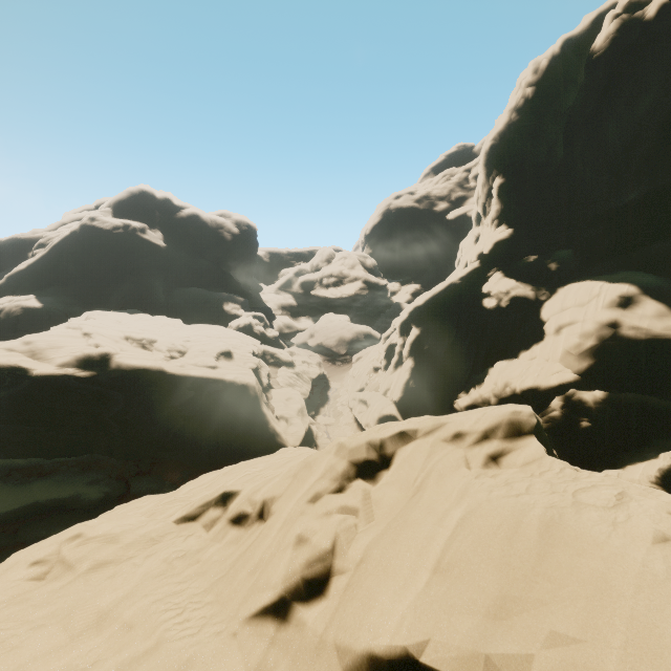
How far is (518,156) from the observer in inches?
1367

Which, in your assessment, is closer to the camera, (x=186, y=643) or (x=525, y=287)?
(x=186, y=643)

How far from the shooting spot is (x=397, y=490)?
8688mm

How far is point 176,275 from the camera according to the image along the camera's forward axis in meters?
69.8

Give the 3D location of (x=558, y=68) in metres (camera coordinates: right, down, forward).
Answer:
(21.07, -25.24, 31.73)

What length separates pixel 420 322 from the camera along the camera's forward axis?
37.5 m

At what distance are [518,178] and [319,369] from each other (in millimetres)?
38372

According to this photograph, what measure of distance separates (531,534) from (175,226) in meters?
85.0

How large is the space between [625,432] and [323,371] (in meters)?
41.5

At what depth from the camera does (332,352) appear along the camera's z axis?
70500 mm

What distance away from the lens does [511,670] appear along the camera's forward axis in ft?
14.9

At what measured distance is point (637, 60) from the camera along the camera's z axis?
26828mm

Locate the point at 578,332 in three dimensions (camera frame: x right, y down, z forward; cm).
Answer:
(1867, -20, 2581)

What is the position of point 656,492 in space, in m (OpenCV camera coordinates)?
(7.49, 3.66, 7.82)

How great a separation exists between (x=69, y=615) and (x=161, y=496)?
36.0ft

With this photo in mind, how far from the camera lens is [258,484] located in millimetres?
10484

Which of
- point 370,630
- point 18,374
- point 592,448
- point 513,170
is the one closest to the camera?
point 370,630

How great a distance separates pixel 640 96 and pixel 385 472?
38661 millimetres

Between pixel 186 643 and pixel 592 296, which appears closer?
pixel 186 643

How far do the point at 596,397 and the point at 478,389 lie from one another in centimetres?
833

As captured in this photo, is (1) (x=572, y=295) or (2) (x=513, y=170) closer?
(1) (x=572, y=295)

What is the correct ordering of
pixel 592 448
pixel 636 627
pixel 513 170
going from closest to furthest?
1. pixel 636 627
2. pixel 592 448
3. pixel 513 170

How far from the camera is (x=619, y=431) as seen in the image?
23.3 meters
